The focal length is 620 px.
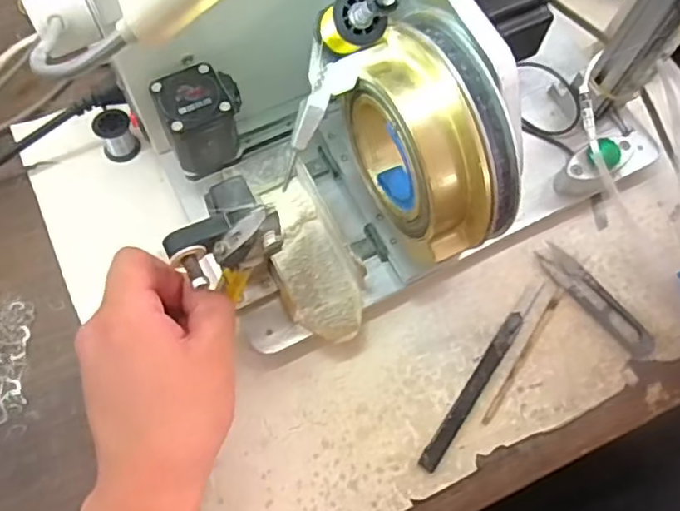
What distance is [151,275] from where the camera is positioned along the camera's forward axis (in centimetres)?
32.9

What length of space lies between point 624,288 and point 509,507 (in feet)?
0.66

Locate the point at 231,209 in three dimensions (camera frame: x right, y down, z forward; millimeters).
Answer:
(-58, -25, 330)

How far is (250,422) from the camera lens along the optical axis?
413 mm

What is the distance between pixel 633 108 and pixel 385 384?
293 millimetres

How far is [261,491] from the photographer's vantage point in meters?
0.40

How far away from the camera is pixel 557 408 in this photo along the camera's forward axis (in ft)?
1.40

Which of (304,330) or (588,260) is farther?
(588,260)

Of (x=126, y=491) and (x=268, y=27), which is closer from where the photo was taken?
(x=126, y=491)

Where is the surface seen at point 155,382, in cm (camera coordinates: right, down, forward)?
(-9.2, 6.3, 30.7)

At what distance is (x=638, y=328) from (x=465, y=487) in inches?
6.73

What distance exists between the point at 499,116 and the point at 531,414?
0.23m

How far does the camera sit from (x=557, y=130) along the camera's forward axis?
1.599 feet

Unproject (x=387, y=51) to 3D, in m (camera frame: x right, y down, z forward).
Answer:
(0.024, -0.101, 0.306)

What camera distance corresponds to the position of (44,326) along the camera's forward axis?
435 mm

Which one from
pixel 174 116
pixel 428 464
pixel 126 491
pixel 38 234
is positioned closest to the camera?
pixel 126 491

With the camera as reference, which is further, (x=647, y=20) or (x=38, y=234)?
(x=38, y=234)

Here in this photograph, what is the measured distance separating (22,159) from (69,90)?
7.1cm

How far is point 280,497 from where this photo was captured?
0.40 metres

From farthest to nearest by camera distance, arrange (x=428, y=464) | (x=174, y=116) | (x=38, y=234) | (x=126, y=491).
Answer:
(x=38, y=234)
(x=428, y=464)
(x=174, y=116)
(x=126, y=491)

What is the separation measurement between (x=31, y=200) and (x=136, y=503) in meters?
0.27

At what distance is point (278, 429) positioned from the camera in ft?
1.36

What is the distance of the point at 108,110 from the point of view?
456 mm
